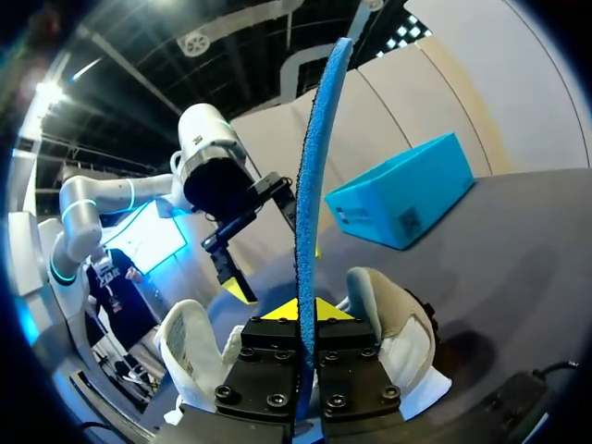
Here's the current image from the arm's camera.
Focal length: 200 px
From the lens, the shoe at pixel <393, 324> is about 88 mm away.
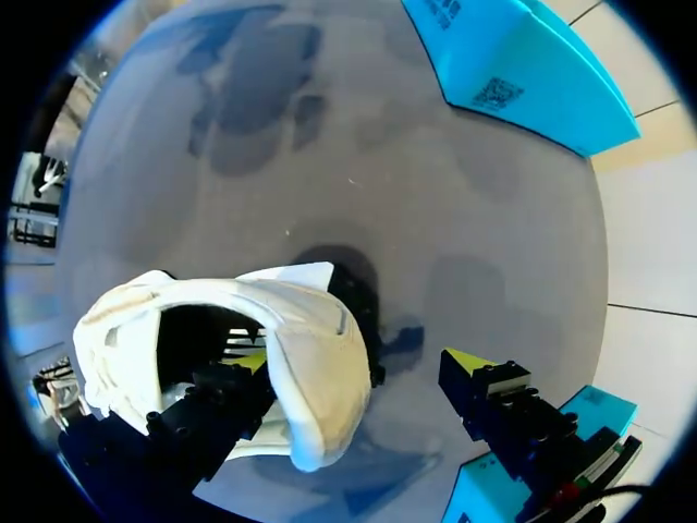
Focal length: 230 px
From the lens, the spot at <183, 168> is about 144 mm away.
